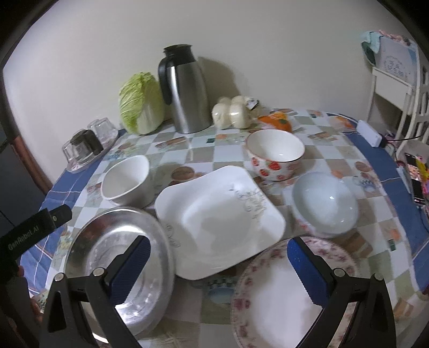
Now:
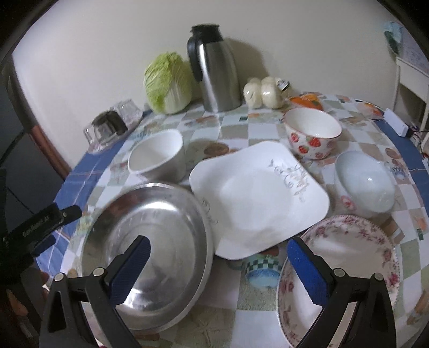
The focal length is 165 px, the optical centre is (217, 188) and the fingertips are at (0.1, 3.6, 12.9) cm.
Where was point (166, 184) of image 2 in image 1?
[135, 209]
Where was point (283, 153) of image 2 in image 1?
[243, 178]
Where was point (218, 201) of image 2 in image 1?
[182, 225]
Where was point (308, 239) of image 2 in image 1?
[262, 262]
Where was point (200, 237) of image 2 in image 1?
[165, 259]
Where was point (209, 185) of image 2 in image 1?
[174, 210]
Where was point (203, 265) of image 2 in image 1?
[167, 283]
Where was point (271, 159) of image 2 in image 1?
[232, 183]
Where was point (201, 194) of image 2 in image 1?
[165, 219]
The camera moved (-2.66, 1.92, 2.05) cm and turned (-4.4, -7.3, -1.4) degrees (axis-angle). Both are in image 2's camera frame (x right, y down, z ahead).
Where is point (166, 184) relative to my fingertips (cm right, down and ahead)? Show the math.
Same point in image 1: (135, 209)
Lens distortion: too large to triangulate
Depth by eye ≈ 24.7 cm
Right of the camera ≈ -7.8 cm
Down from the camera ≈ -0.7 cm
From the fingertips = (right, down, depth) - fingertips = (-7.8, -0.7, 24.7) - (0.1, 3.6, 12.9) = (-7.9, -4.3, 11.8) cm
Is that point where the fingertips would close? no
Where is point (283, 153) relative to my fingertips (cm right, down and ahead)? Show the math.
Same point in image 1: (243, 178)
Lens distortion: too large to triangulate
Depth by eye ≈ 25.1 cm
Right of the camera ≈ 10.8 cm
Down from the camera ≈ -5.7 cm
From the fingertips = (right, down, depth) - fingertips = (10.8, -5.7, 25.1) - (0.1, 3.6, 12.9) = (10.7, -9.3, 12.2) cm
Is that point where the fingertips would close? no
